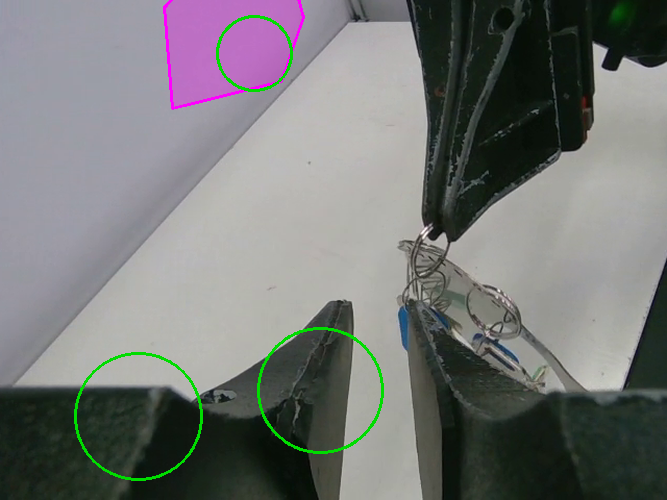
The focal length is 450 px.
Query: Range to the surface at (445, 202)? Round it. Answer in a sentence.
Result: It's about 16 cm away.
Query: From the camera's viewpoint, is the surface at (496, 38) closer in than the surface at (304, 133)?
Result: yes
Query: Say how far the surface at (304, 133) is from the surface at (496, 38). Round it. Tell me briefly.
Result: Just about 64 cm.
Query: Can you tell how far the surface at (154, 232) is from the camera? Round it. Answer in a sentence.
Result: I'd estimate 77 cm.
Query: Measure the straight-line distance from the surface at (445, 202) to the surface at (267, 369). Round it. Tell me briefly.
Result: Approximately 10 cm.
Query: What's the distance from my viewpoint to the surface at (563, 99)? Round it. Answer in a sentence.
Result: It's 18 cm away.
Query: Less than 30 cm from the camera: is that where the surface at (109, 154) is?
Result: no
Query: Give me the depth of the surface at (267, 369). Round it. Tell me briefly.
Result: Looks like 9 cm.
